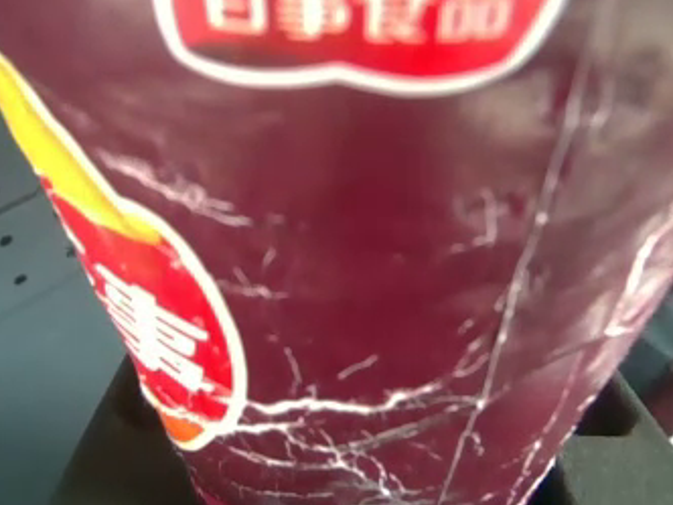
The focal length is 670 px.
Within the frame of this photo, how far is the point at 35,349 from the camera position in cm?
26.5

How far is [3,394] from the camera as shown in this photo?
251mm

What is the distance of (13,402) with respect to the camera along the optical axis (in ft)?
0.817

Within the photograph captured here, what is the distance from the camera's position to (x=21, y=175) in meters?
0.238

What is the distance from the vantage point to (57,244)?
0.888ft

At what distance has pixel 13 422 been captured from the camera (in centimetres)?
24.4

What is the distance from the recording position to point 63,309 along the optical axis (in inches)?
11.06

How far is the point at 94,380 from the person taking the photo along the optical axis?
26.2cm
